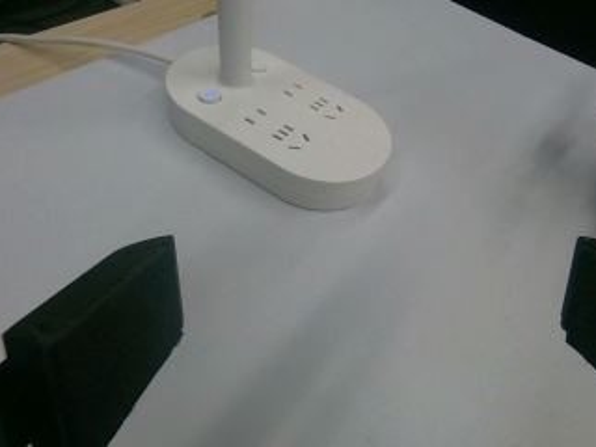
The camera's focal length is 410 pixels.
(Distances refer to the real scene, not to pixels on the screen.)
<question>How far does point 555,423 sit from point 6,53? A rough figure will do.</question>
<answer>0.50 m</answer>
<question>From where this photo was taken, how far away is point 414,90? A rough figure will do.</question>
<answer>0.38 m</answer>
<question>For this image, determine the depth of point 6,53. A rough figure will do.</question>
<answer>0.38 m</answer>
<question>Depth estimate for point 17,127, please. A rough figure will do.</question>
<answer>0.30 m</answer>
